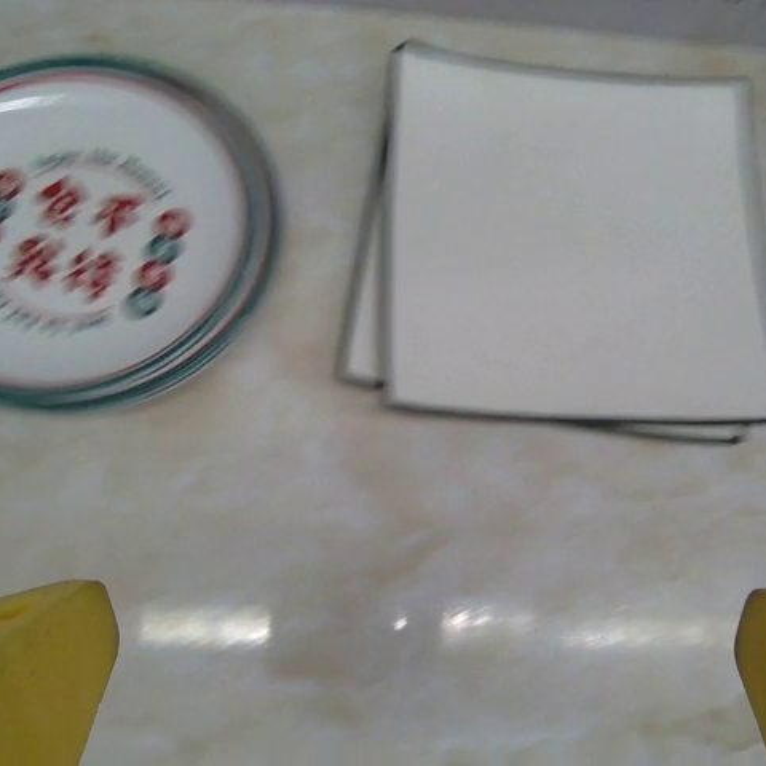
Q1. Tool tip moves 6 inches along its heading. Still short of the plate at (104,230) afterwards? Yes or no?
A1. yes

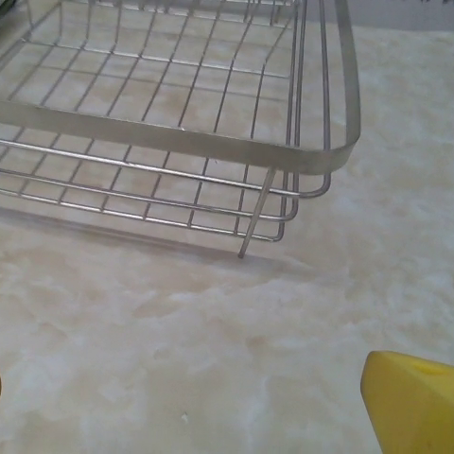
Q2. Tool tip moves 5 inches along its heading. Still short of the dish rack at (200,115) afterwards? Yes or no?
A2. yes

